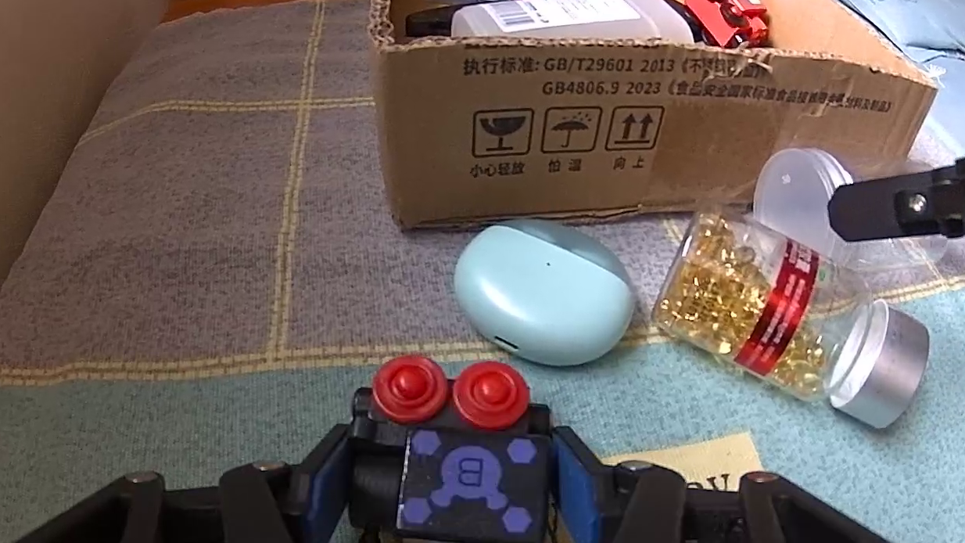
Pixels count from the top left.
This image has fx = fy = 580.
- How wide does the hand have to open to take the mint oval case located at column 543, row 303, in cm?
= 5.9
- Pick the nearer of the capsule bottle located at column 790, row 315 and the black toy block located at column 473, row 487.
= black toy block
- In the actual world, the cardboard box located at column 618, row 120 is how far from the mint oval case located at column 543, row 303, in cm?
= 7.1
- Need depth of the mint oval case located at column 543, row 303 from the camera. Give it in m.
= 0.174
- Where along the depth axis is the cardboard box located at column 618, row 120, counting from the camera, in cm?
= 18.8
